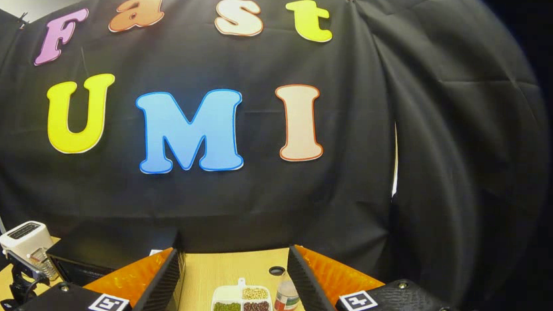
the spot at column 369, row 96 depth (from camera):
73.2 centimetres
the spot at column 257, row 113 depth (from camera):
65.5 centimetres
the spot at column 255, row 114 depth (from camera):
65.3 centimetres
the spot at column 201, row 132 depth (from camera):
60.6 centimetres
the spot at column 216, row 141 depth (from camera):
62.2 centimetres
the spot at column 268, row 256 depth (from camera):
64.9 centimetres
